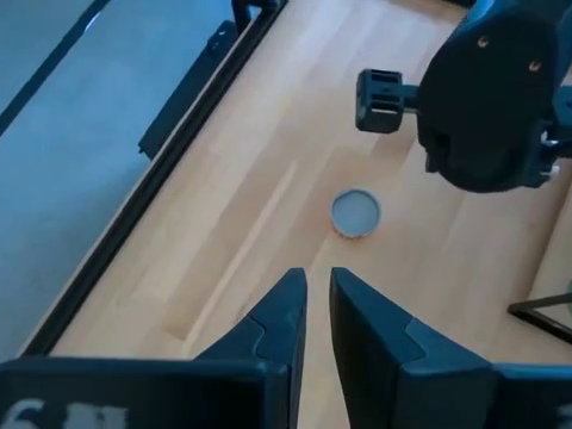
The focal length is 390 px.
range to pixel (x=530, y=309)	43.5 cm
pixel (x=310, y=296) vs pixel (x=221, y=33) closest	pixel (x=310, y=296)
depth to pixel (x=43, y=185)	145.7 cm
